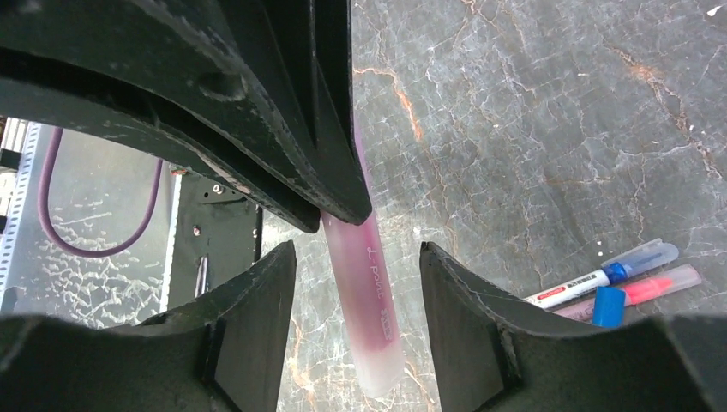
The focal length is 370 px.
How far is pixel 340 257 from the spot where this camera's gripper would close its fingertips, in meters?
0.010

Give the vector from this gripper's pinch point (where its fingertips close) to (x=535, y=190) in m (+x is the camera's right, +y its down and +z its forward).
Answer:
(0.132, -0.030, 0.128)

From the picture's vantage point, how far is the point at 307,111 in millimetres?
102

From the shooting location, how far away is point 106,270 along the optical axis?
459 millimetres

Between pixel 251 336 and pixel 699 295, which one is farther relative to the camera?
pixel 699 295

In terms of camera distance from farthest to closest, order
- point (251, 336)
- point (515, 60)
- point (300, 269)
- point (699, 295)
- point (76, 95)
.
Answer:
point (300, 269)
point (515, 60)
point (699, 295)
point (251, 336)
point (76, 95)

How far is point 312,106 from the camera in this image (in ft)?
0.333

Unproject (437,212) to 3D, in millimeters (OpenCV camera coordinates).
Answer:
(62, 4, 305)

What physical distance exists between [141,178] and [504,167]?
432 mm

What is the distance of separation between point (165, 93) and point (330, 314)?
0.283m

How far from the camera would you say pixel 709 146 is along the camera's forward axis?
0.239 meters

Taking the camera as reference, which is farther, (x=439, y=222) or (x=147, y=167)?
(x=147, y=167)

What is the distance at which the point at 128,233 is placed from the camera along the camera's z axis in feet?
1.506

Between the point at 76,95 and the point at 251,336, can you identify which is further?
the point at 251,336

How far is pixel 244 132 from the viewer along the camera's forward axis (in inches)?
3.26

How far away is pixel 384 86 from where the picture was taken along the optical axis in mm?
352

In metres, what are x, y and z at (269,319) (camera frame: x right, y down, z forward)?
(-0.026, 0.032, 0.104)

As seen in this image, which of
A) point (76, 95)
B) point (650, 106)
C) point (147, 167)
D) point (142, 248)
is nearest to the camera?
point (76, 95)

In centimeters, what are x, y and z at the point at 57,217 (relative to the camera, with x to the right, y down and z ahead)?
(-44.2, 1.5, 53.2)

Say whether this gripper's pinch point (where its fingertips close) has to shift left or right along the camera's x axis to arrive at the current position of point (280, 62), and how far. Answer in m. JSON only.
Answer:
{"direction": "left", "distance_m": 0.019}

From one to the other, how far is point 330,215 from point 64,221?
1.859 ft

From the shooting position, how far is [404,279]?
11.98 inches

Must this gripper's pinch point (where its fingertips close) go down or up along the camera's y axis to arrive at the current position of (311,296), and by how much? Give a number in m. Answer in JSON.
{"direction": "down", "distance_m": 0.064}

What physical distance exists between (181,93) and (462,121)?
277mm

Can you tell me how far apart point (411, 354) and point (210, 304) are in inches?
9.35

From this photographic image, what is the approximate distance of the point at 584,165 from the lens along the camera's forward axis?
0.267 meters

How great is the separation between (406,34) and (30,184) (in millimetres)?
623
